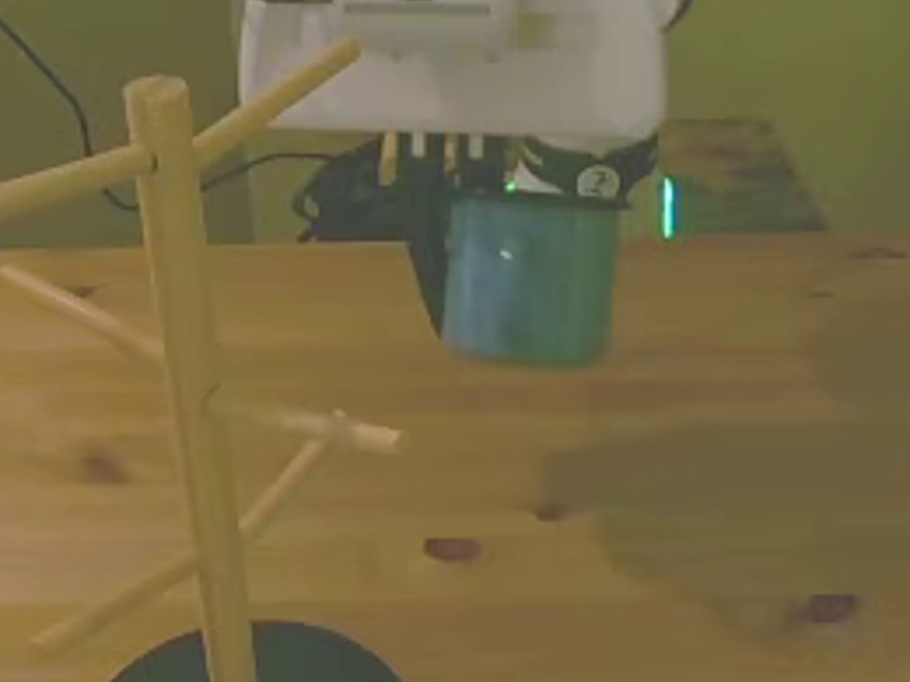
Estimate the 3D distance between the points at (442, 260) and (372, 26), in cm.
11.5
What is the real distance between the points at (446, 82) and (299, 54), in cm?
7.2
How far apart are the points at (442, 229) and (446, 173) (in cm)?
2.7
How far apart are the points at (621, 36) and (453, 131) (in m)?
0.089
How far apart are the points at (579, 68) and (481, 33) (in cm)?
4.8
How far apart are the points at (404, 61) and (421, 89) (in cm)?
1.5
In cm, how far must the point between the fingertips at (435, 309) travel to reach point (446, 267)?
2.7
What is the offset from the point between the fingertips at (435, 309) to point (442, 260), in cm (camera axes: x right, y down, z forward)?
0.3, -2.3, -1.9
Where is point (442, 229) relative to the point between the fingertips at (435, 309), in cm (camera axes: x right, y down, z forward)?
0.3, -3.8, -2.2
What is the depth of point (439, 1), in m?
0.625
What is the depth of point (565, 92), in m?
0.617
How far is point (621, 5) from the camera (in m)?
0.602
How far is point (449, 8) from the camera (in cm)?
62.5
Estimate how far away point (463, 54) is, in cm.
62.6
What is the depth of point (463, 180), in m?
0.647
